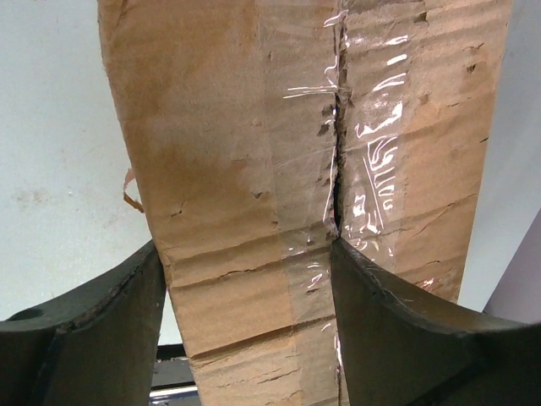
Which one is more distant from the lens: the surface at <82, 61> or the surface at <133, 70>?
The surface at <82, 61>.
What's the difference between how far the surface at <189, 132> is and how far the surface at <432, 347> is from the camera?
4.5 cm.
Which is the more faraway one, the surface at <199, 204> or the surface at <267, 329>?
The surface at <267, 329>.
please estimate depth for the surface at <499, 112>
47.0 cm.
